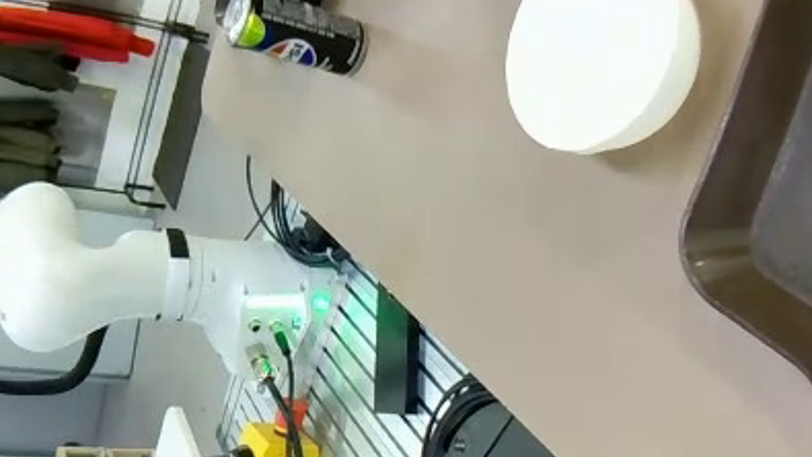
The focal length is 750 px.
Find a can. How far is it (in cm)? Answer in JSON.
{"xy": [303, 33], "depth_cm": 58.7}
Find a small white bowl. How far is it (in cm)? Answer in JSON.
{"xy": [605, 27], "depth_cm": 32.6}
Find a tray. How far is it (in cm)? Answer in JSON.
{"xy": [792, 250], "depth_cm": 28.4}
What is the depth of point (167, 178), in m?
3.884
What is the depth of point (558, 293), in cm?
41.1
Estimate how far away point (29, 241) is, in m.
0.772
